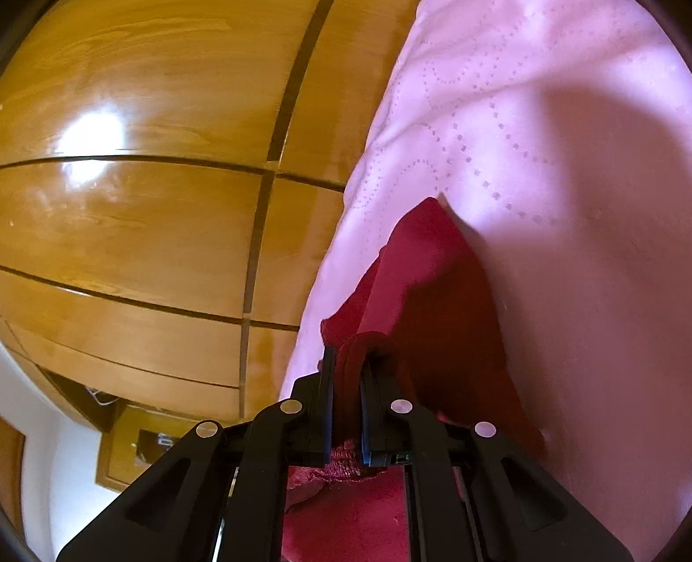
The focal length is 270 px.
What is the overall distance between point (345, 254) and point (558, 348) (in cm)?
28.4

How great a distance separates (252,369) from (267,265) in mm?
400

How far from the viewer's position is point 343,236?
1.151ft

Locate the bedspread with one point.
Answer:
[565, 170]

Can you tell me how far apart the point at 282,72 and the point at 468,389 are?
44.0cm

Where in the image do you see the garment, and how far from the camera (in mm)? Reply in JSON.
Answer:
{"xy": [433, 276], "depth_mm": 129}

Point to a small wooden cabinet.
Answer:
(134, 451)

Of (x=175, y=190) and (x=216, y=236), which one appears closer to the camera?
(x=175, y=190)

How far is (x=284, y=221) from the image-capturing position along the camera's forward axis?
0.494m

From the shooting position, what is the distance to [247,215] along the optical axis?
0.475 metres

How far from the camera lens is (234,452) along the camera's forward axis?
6.3 centimetres

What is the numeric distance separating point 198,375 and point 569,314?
92.7 centimetres

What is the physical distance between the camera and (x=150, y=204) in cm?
41.2

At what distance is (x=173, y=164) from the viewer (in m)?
0.376

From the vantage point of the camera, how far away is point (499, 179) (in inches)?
4.46

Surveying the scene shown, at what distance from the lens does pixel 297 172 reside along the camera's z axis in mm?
431

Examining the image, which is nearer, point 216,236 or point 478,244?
point 478,244

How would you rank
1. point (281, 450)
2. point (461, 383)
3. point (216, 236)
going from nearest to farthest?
point (281, 450)
point (461, 383)
point (216, 236)

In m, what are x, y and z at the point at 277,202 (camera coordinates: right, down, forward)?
(-0.123, -0.142, 0.465)

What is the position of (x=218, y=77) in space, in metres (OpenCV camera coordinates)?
(-0.194, -0.314, 0.296)
